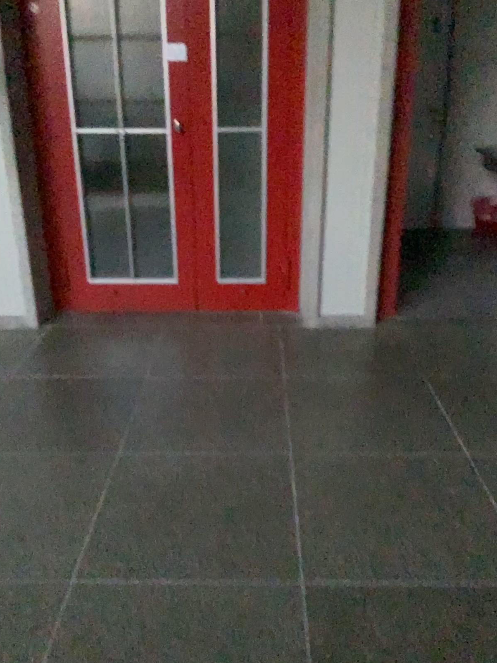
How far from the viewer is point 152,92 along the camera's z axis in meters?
3.63

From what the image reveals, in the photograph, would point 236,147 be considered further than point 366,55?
Yes

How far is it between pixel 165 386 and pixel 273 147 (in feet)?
4.96

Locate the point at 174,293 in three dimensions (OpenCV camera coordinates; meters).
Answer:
(-0.46, -0.23, 4.05)

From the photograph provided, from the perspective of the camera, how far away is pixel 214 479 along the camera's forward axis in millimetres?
2390

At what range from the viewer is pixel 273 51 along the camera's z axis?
3.51 metres

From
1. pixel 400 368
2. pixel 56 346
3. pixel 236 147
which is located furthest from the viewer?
pixel 236 147

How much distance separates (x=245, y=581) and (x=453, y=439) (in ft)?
3.73

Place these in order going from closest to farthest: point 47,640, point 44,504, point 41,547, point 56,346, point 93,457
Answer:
1. point 47,640
2. point 41,547
3. point 44,504
4. point 93,457
5. point 56,346

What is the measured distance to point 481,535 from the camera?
211 centimetres

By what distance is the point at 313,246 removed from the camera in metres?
3.68

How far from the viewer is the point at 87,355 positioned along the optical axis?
3.41 metres

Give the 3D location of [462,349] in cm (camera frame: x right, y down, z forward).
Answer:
(112, 9, 346)

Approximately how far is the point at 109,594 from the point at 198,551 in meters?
0.30

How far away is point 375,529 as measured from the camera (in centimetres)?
214

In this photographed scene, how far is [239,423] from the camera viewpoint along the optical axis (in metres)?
2.77

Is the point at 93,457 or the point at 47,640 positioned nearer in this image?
the point at 47,640

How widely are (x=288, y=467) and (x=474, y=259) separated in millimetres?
3117

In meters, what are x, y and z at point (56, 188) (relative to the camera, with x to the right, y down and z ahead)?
(-1.12, -0.83, 3.82)

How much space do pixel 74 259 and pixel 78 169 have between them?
537 mm

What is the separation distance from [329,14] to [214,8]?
64cm

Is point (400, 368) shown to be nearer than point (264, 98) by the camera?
Yes

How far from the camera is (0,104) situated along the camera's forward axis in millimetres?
3431
